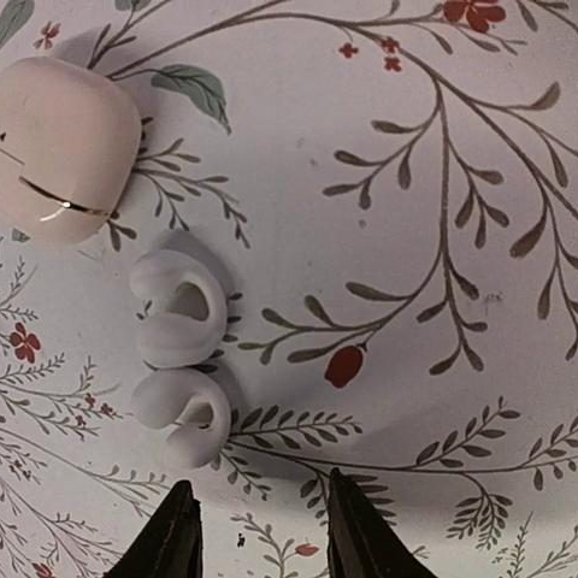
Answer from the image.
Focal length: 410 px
which way to nudge the arm for the earbuds seen at 177,360, left or right
Options: right | left

left

Camera-to-earbuds seen at 177,360 range?
Options: 6 centimeters | 9 centimeters | 4 centimeters | 3 centimeters

9 centimeters

Say whether I should move up or down, in my camera's view, to point at the earbuds seen at 177,360.
Options: down | up

up

